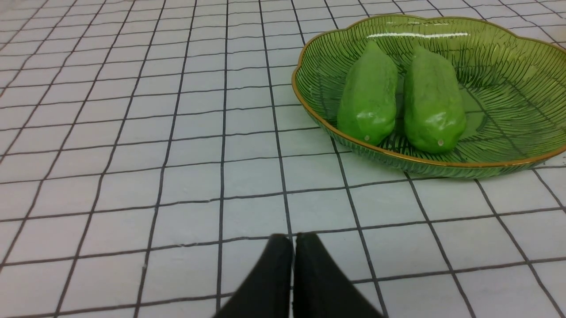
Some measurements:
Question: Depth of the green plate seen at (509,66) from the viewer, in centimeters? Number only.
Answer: 39.5

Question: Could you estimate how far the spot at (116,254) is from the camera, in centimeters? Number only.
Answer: 26.6

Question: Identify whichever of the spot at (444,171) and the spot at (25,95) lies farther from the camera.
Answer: spot at (25,95)

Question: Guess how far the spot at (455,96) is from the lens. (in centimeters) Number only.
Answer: 30.9

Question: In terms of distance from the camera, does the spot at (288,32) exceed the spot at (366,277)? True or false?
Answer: true

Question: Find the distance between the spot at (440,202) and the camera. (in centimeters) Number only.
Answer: 29.1

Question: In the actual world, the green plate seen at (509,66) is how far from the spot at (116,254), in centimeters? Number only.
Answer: 38.9

